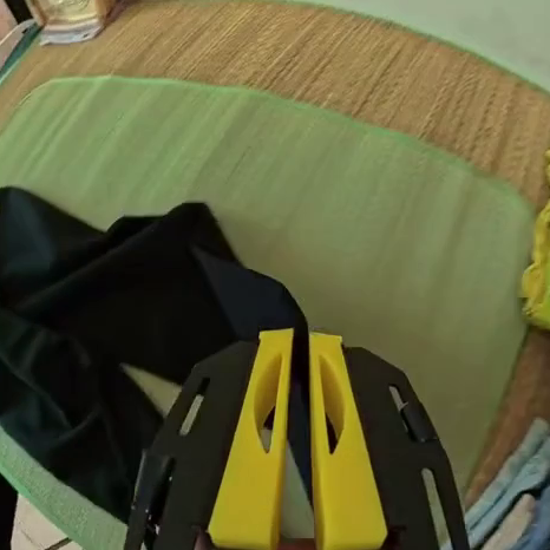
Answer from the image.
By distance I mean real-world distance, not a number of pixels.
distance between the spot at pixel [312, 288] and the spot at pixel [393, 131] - 225 mm.
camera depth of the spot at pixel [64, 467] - 303 mm.
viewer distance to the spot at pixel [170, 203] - 395 mm.
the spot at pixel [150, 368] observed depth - 333 mm.
